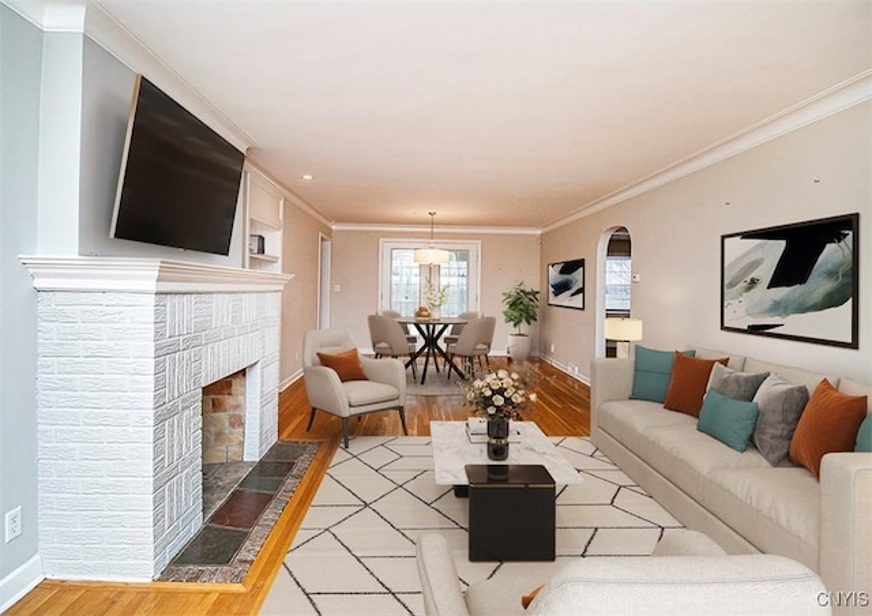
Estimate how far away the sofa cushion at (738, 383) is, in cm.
303.1
